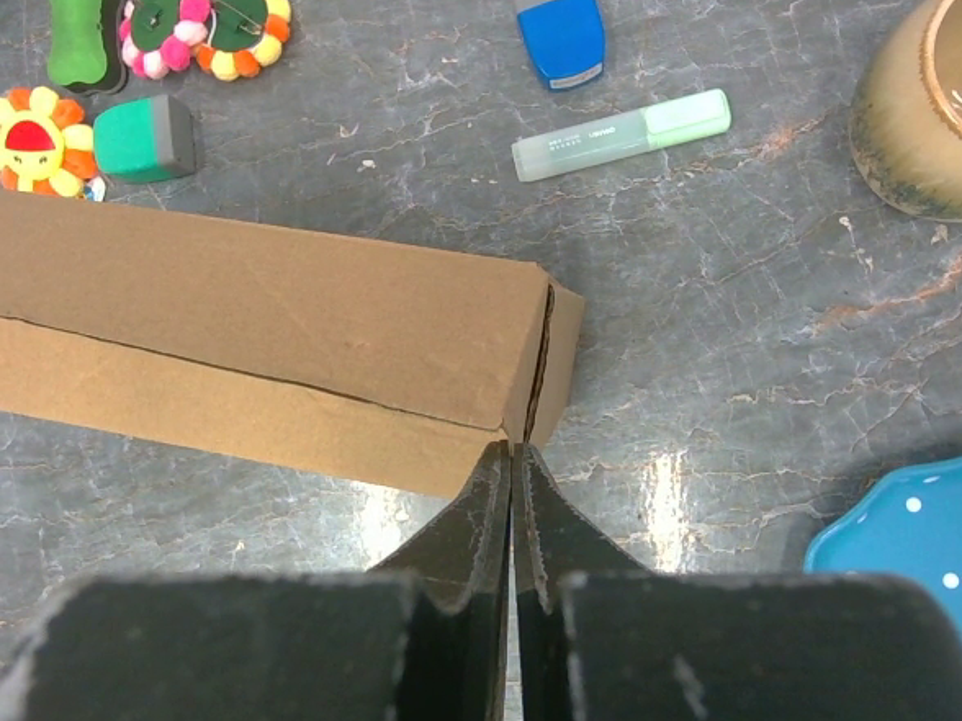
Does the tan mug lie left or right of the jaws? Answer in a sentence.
With respect to the fingers, the tan mug is located on the right.
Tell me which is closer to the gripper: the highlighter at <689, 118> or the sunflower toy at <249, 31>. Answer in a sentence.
Checking the highlighter against the sunflower toy at <249, 31>, the one nearer my gripper is the highlighter.
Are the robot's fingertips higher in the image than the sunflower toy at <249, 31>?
No.
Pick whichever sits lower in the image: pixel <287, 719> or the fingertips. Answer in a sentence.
In the image, pixel <287, 719> appears lower than the fingertips.
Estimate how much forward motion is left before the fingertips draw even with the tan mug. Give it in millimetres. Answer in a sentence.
The approach-axis offset between the TCP and the tan mug is 161 mm.
